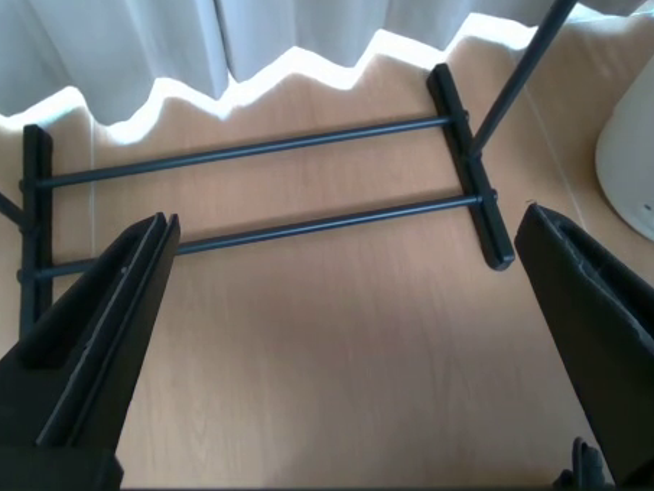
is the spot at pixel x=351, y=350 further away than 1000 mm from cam Nope
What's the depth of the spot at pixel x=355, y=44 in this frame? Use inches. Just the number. 33.8
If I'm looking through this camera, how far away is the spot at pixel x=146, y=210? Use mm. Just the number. 801
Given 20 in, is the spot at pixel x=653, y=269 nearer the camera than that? Nope
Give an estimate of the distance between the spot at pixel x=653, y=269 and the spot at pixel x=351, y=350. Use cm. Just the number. 52.6
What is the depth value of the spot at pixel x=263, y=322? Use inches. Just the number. 29.4
